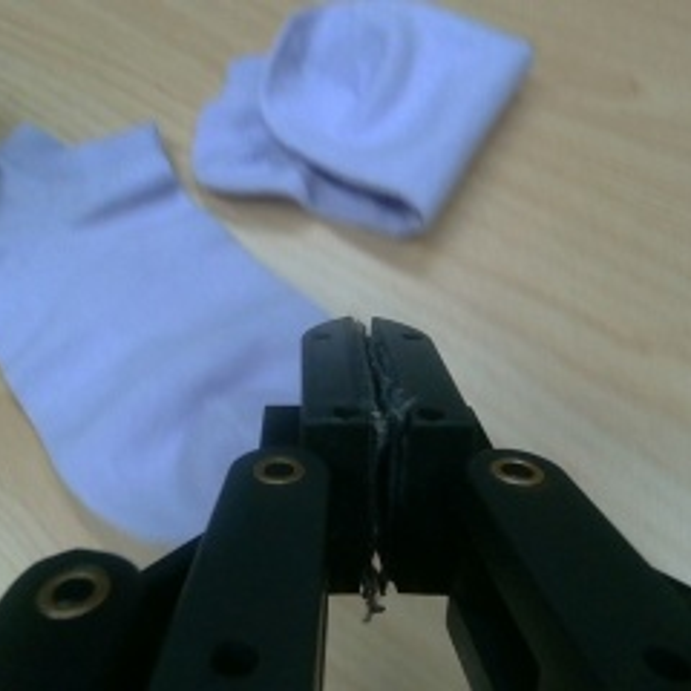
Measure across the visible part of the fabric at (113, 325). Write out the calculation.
Real size ≈ 8.1 cm
Endpoints: (24, 408), (221, 226)
Size in pixels = √((221 - 24)² + (408 - 226)²) = 268 px
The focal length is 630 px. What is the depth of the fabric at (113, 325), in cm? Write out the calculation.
Distance = focal length × real size / size in pixels = 630 × 8.1 / 268 = 19.0 cm
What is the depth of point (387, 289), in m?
0.191
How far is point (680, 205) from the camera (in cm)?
19.4
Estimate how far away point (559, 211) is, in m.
0.197
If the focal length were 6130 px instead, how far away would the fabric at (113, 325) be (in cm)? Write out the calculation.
Distance = focal length × real size / size in pixels = 6130 × 8.1 / 268 = 185.3 cm
